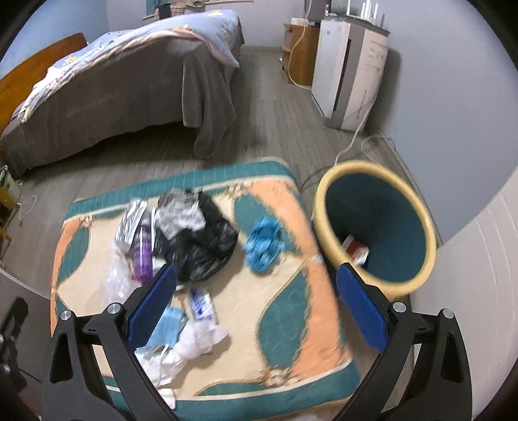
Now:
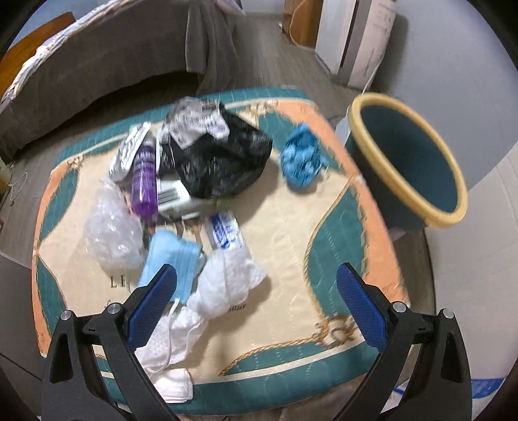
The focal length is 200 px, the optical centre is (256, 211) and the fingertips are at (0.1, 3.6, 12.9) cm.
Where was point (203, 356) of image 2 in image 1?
[183, 382]
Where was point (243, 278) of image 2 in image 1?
[208, 338]
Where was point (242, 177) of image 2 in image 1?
[212, 265]
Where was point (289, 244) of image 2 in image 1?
[246, 314]
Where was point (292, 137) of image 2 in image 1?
[254, 229]
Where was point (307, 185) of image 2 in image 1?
[263, 270]
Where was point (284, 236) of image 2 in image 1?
[243, 308]
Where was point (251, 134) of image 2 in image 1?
[222, 225]
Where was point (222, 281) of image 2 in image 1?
[193, 339]
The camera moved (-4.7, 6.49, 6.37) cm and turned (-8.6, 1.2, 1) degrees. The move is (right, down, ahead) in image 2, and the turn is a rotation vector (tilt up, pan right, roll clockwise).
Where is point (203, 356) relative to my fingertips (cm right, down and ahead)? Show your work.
Match in image 1: (183, 382)
Lens distortion: too large to triangulate
Estimated depth ≈ 13.6 cm
Right of the camera ≈ -4.6 cm
Down from the camera ≈ 12.7 cm
From the fingertips = (right, down, depth) - fingertips = (-4.6, 12.7, 13.6) - (0.1, 3.6, 12.9) = (-4.7, 9.1, 0.7) cm
Between the fingers? no
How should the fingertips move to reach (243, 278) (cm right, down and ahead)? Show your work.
Match in image 1: (208, 338)
Lens distortion: too large to triangulate
Estimated depth ≈ 14.3 cm
Right of the camera ≈ -0.9 cm
Down from the camera ≈ 5.0 cm
From the fingertips = (right, down, depth) - fingertips = (-0.9, 5.0, 14.3) - (0.1, 3.6, 12.9) = (-1.0, 1.4, 1.4) cm
Between the fingers? maybe
